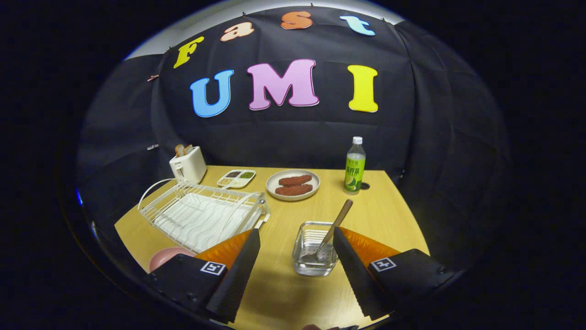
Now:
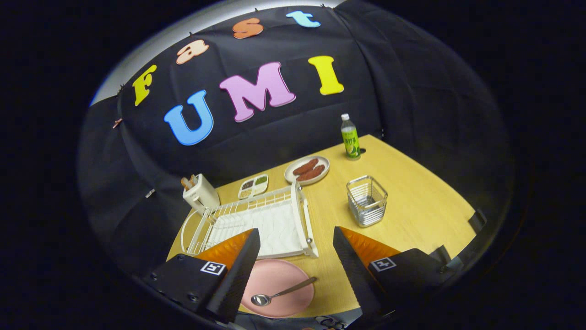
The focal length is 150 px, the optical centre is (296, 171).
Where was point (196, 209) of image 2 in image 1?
[175, 177]
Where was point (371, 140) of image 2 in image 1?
[382, 178]
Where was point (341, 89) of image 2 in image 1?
[374, 109]
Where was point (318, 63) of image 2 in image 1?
[358, 73]
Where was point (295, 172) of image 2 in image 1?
[280, 181]
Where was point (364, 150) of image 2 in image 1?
[367, 187]
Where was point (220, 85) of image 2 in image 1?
[248, 69]
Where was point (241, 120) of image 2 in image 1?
[255, 109]
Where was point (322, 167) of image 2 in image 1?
[309, 187]
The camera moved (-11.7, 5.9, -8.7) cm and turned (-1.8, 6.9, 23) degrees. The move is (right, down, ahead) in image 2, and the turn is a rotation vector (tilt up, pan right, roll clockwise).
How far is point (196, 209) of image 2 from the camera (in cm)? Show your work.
In image 1: (175, 177)
Lens distortion: too large to triangulate
Estimated depth: about 57.0 cm
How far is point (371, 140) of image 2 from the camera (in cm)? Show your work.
In image 1: (382, 178)
Lens distortion: too large to triangulate
Estimated depth: about 67.3 cm
